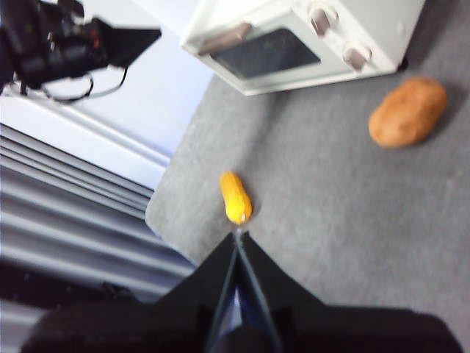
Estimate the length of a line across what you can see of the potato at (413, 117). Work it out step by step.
Actual size ~ 6.3 cm
Edges: (387, 96), (430, 131)
Apparent size = sqrt((430 - 387)**2 + (131 - 96)**2) = 55 px
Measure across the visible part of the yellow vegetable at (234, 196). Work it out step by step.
Actual size ~ 4.4 cm
Edges: (223, 200), (246, 194)
Apparent size = sqrt((246 - 223)**2 + (200 - 194)**2) = 24 px
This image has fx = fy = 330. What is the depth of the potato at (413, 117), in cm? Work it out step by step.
Depth = focal length * actual size / apparent size = 330 * 6.3 / 55 = 37.8 cm
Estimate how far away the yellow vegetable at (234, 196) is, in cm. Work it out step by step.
Depth = focal length * actual size / apparent size = 330 * 4.4 / 24 = 60.5 cm
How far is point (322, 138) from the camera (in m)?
0.529
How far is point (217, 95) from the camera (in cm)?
90.3
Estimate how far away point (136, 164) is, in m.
1.521
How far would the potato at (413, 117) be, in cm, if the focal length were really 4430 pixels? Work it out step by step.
Depth = focal length * actual size / apparent size = 4430 * 6.3 / 55 = 507.4 cm
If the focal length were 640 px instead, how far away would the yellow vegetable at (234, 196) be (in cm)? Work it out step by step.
Depth = focal length * actual size / apparent size = 640 * 4.4 / 24 = 117.3 cm
